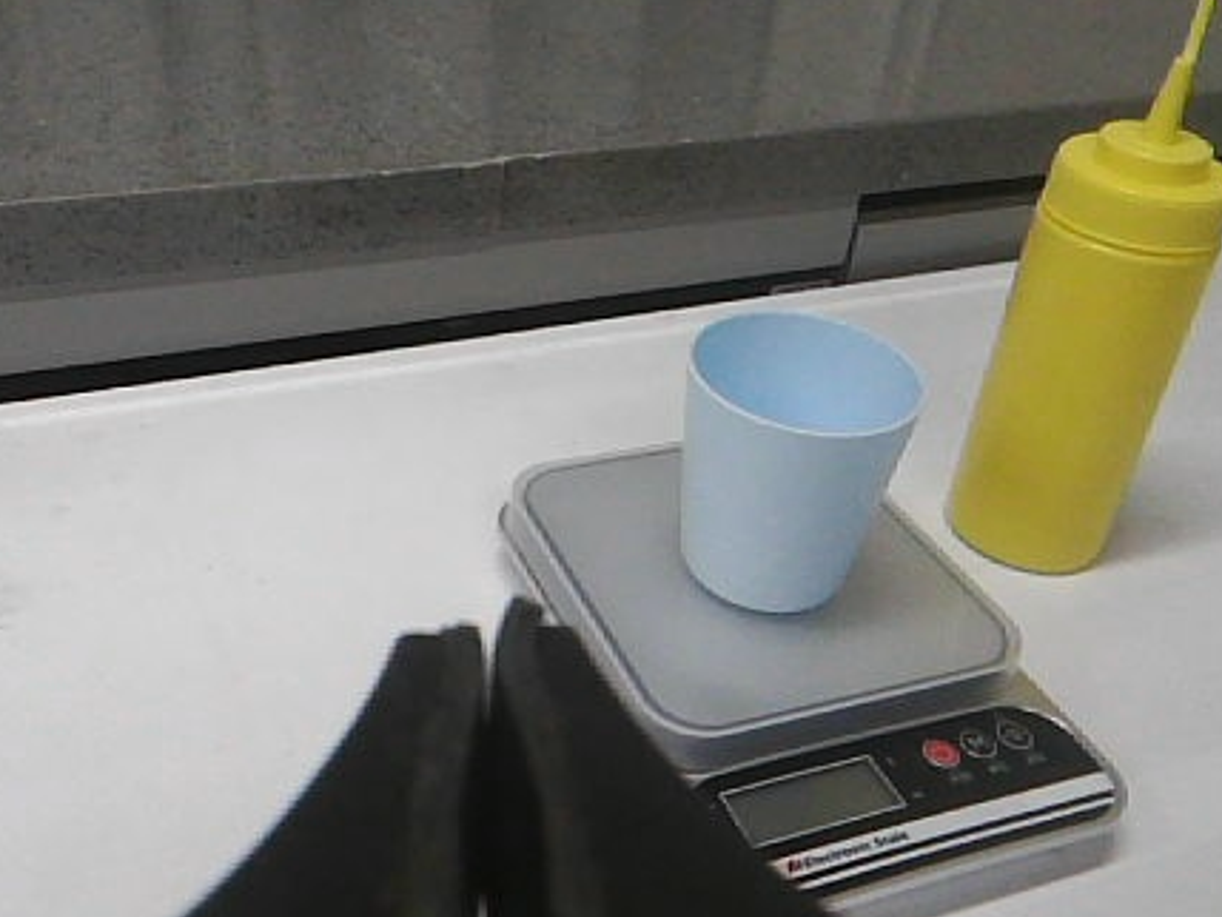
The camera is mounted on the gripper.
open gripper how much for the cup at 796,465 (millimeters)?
68
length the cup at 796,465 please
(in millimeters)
102
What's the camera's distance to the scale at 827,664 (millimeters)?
458
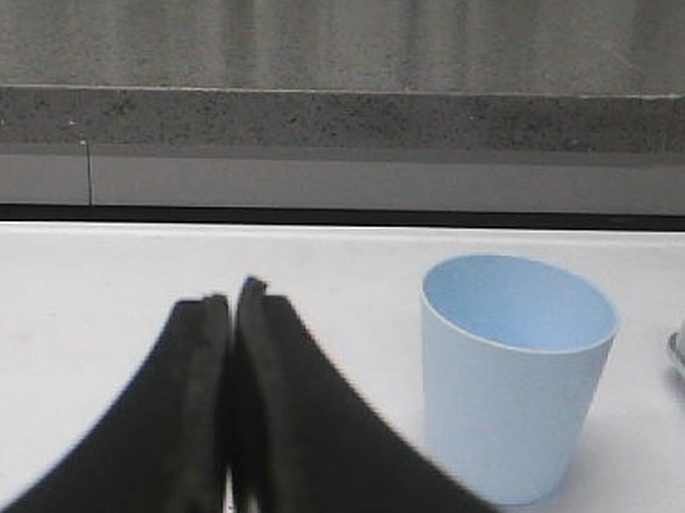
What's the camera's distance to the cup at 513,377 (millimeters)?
334
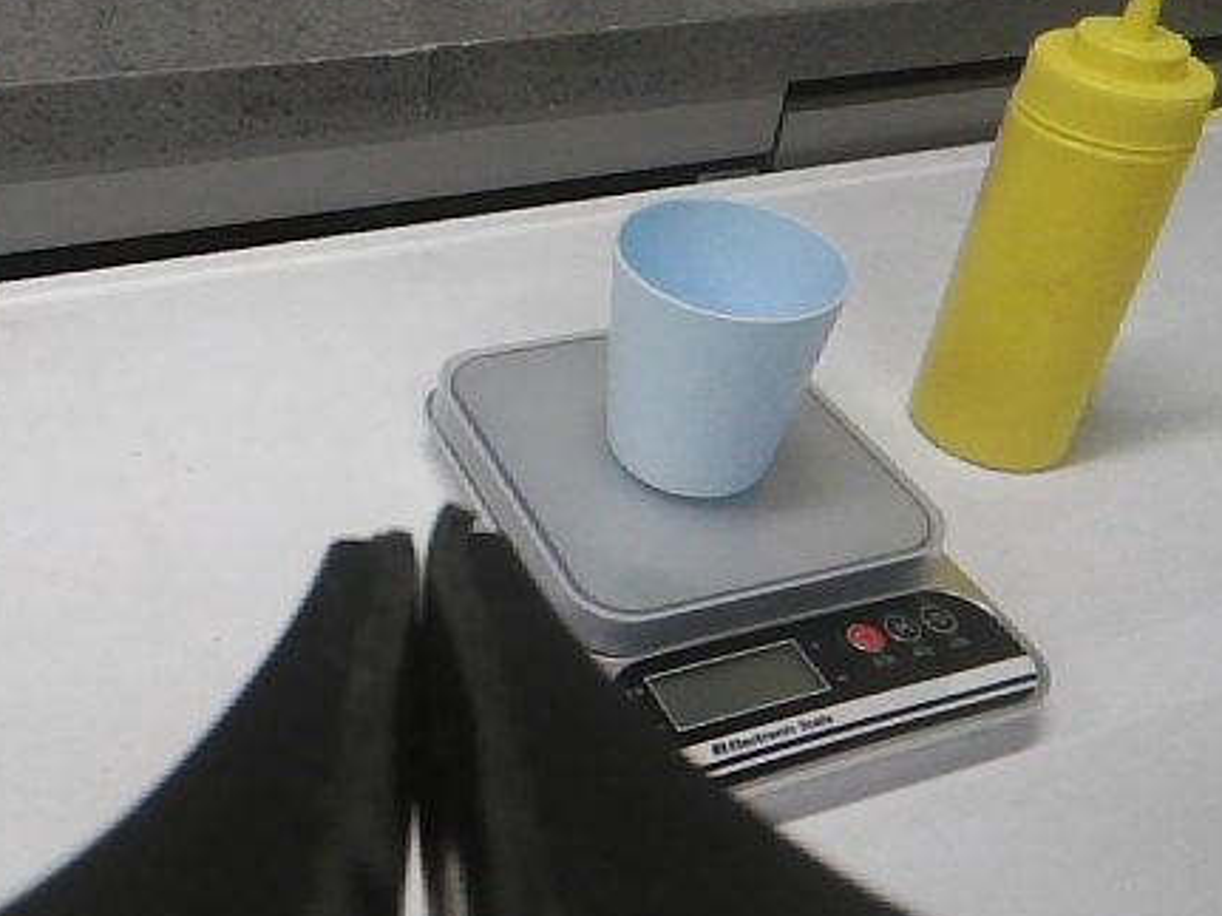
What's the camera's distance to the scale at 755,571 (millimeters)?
449
